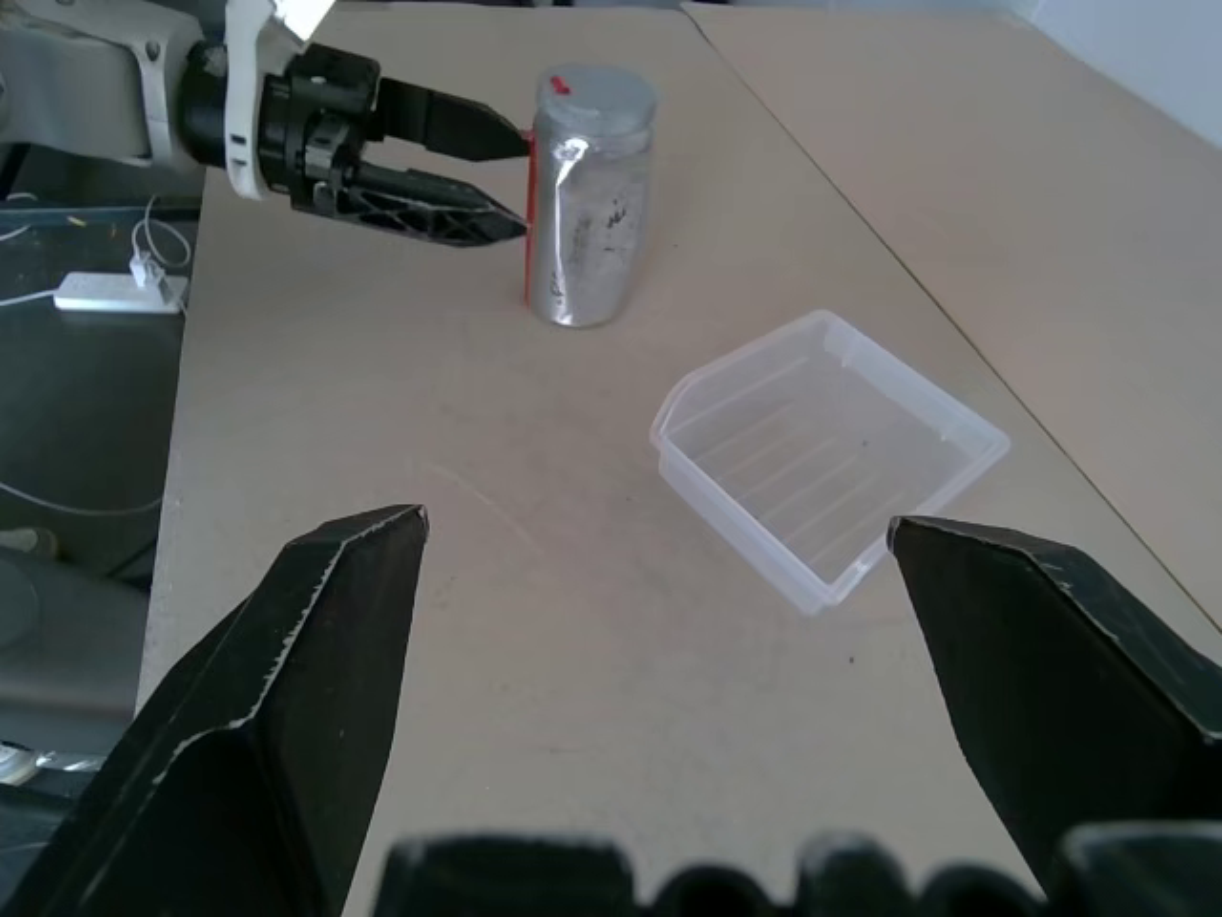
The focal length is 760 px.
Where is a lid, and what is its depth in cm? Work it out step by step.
Pixel: (596, 100)
Edge pixels: (538, 97), (655, 103)
Span in the image = √((655 - 538)² + (103 - 97)²) = 117 px
Physical span ≈ 4.9 cm
Depth = focal length · physical span / span in the image = 760 · 4.9 / 117 = 31.8 cm
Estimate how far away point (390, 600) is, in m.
0.088
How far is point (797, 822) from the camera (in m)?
0.237
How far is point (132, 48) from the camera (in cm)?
27.9
